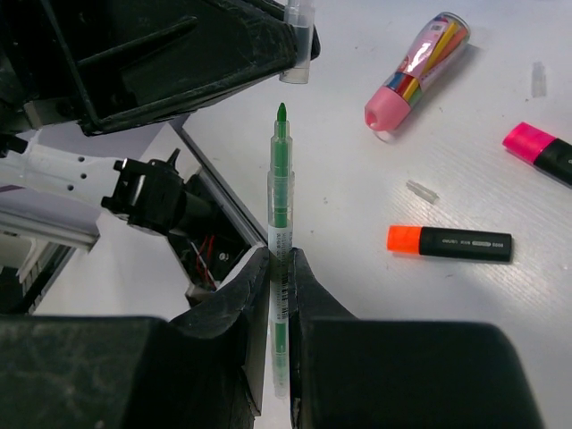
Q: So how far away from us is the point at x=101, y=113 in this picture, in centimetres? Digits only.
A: 13.2
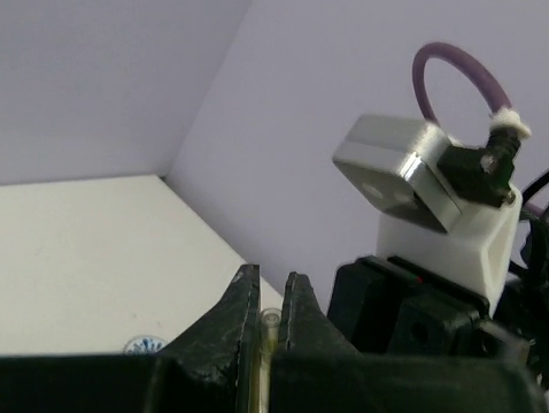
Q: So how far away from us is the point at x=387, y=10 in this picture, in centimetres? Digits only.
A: 73.1
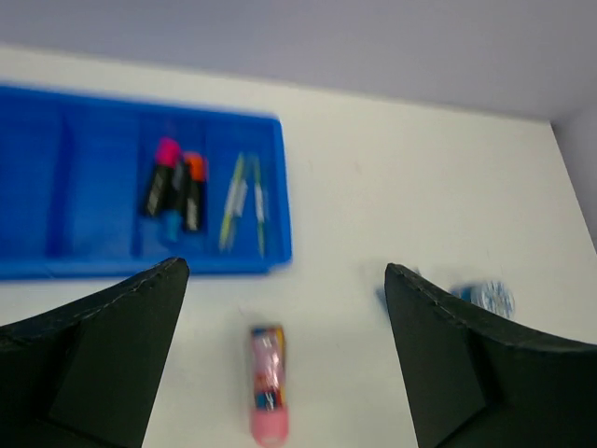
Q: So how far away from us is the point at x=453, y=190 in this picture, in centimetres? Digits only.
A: 65.5
